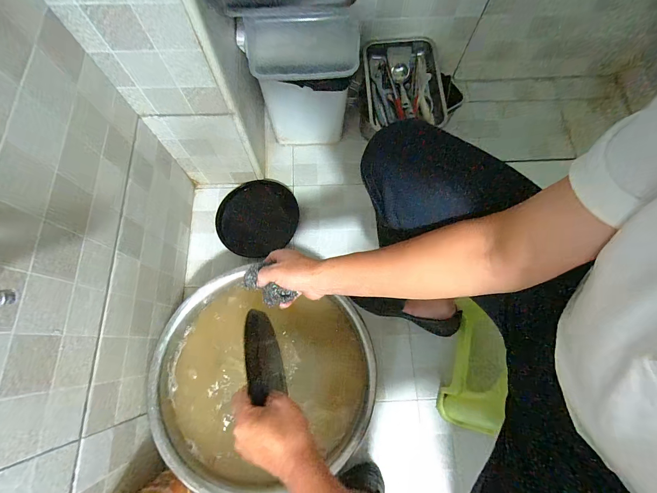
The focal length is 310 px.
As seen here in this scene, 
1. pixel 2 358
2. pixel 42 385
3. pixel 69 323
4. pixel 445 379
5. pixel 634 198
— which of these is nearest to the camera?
pixel 634 198

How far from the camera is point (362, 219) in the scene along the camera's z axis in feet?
2.944

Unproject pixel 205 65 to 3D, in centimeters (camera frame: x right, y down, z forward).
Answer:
(-21.5, -31.8, 53.8)

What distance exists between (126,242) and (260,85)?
0.512 meters

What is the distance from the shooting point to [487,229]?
0.363 metres

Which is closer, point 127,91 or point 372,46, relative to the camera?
point 127,91

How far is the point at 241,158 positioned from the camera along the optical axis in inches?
32.61

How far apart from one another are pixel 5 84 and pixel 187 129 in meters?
0.341

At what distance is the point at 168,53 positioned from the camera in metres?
0.513

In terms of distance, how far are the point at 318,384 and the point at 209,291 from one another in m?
0.312

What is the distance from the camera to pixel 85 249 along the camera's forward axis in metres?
0.490

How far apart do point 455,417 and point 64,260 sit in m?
0.809

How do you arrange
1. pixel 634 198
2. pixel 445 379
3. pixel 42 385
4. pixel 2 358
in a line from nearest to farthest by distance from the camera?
pixel 634 198, pixel 2 358, pixel 42 385, pixel 445 379

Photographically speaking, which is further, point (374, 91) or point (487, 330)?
point (374, 91)

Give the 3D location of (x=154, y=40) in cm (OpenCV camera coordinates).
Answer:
(-28.0, -33.1, 49.2)

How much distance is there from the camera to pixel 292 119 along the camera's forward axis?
93.0 centimetres

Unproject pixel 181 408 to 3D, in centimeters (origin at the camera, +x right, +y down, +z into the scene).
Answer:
(-30.6, 33.6, 63.7)

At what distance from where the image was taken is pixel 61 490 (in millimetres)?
431

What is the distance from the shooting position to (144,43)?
1.624 feet

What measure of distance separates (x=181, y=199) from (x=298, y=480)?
0.774 metres

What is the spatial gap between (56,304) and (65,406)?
14.9 centimetres

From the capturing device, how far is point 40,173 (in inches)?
16.54

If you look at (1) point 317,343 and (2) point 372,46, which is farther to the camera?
(2) point 372,46
